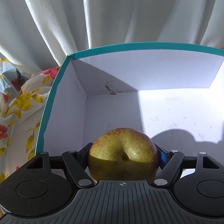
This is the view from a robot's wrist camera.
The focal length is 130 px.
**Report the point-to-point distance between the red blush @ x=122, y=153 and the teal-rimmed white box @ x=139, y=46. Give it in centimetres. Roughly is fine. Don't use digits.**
fifteen centimetres

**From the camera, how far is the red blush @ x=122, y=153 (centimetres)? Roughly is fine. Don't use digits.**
ten centimetres

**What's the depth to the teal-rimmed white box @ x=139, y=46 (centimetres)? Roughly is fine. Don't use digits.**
seventeen centimetres

